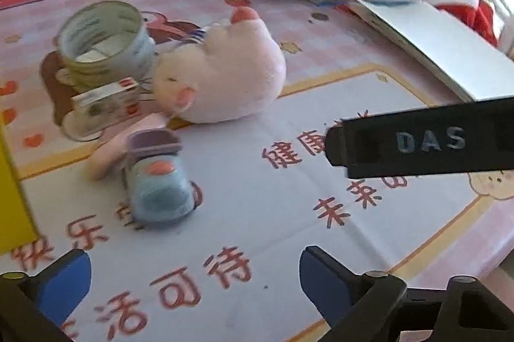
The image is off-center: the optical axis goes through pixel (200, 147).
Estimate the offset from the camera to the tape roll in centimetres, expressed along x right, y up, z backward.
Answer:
(-9.1, 11.3, -38.0)
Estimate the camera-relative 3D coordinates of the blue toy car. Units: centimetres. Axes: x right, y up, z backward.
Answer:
(-2.3, -1.8, -24.2)
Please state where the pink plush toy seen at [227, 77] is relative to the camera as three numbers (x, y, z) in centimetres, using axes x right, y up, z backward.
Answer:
(2.3, 6.1, -30.2)
